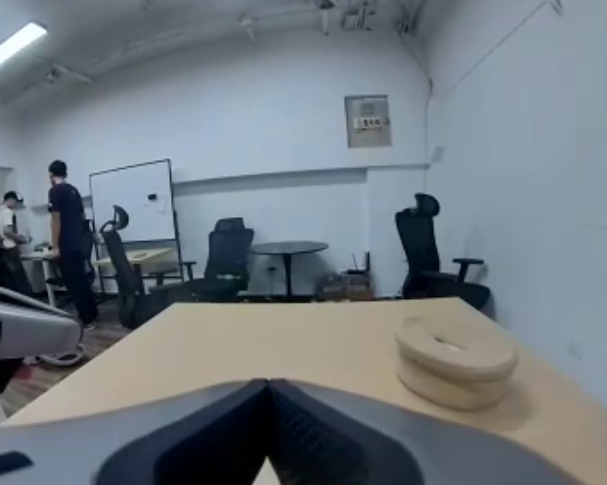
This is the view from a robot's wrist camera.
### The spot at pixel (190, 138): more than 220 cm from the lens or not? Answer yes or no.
Yes.

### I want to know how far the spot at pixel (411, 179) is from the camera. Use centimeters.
273.3 cm.

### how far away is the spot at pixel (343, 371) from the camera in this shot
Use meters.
0.490 m.

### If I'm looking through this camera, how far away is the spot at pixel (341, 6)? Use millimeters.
2190 mm.

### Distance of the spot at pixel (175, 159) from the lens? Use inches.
110.4 in.

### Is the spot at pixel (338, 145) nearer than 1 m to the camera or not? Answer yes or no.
No.

